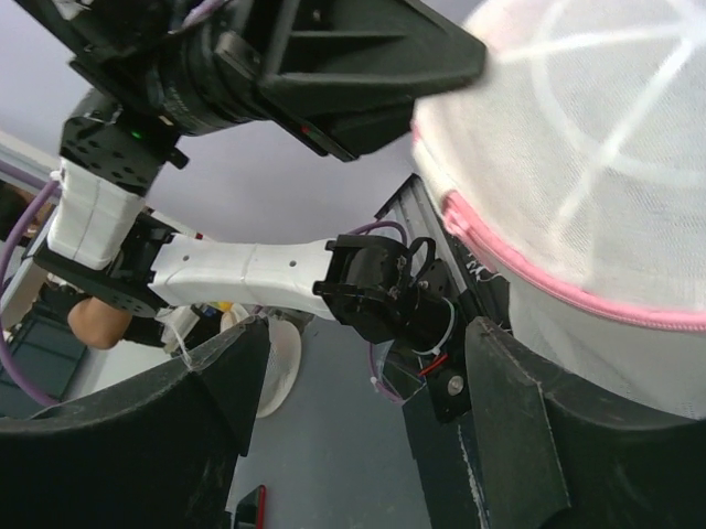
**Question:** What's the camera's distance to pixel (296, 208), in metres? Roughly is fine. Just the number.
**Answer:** 0.75

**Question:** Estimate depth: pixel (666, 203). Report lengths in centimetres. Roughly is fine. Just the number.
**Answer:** 11

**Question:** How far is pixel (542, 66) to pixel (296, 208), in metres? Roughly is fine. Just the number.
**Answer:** 0.63

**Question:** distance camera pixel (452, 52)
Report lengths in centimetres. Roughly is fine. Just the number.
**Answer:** 16

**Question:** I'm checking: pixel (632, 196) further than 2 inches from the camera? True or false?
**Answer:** true

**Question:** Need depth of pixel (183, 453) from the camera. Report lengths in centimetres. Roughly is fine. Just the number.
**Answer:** 9

